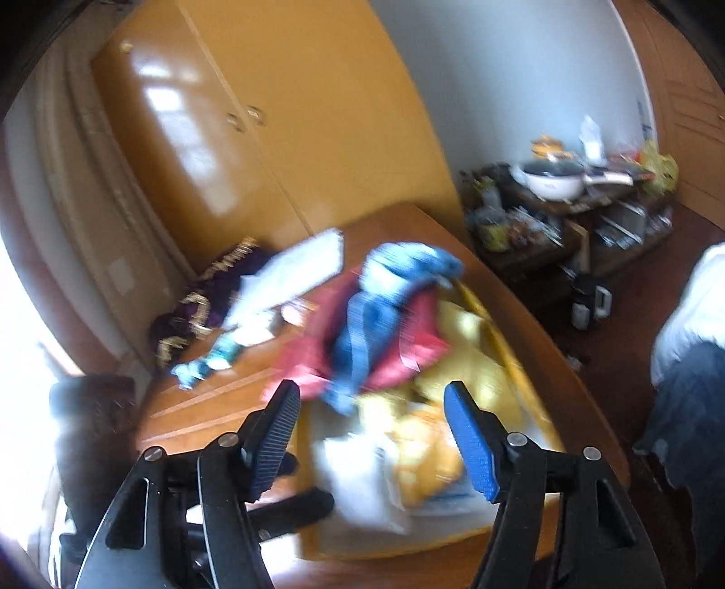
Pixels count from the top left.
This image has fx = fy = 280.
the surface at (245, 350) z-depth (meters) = 0.453
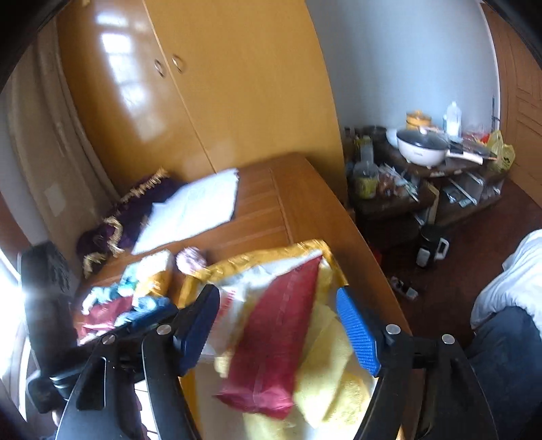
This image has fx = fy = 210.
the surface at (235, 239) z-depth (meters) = 0.376
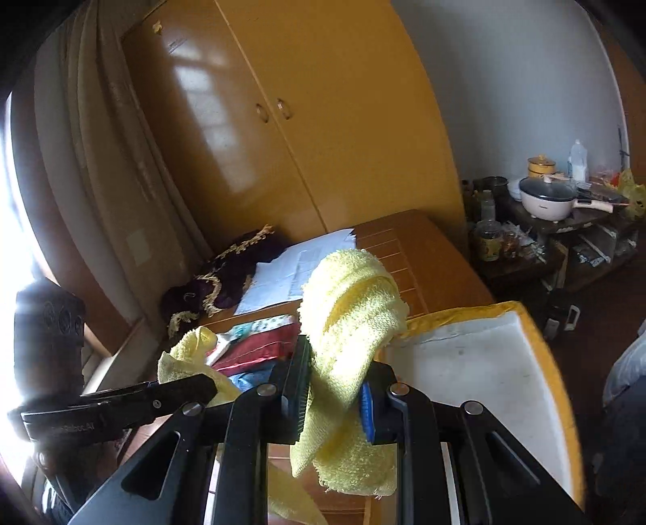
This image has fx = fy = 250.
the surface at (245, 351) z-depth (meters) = 0.341
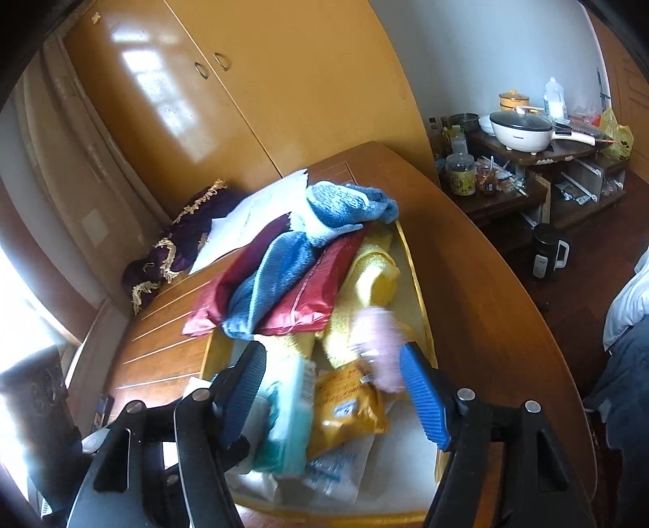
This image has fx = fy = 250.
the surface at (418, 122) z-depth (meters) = 0.585
